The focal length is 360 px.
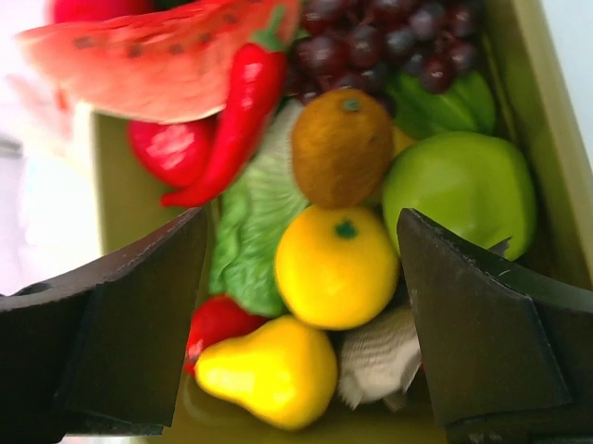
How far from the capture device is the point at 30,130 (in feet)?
1.95

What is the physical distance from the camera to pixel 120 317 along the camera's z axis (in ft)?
0.30

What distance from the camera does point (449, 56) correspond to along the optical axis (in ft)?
0.64

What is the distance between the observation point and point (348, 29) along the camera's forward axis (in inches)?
7.51

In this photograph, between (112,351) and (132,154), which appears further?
(132,154)

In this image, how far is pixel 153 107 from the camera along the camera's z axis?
0.21 metres

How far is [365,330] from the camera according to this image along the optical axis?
207mm

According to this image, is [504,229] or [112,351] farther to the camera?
[504,229]

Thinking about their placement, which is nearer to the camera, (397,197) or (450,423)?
(450,423)

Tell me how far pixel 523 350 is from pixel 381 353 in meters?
0.14

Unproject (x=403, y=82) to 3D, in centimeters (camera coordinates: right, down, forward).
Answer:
(6.2, -6.7, 21.5)

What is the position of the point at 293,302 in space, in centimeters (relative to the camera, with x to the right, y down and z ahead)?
(-0.3, 6.0, 20.6)

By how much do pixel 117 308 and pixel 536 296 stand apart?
3.67 inches

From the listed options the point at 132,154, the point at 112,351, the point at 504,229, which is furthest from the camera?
the point at 132,154

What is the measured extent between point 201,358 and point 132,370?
13.2cm

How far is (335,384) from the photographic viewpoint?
0.700 ft

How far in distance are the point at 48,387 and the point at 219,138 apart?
6.77 inches

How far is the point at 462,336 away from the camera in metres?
0.09

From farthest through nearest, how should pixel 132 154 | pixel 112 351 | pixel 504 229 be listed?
pixel 132 154 → pixel 504 229 → pixel 112 351

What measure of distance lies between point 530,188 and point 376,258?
79mm

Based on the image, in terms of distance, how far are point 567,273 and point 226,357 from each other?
0.18 m

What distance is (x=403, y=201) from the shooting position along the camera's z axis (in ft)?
0.57

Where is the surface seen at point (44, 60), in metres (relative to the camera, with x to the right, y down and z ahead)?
(-0.126, -0.067, 0.182)
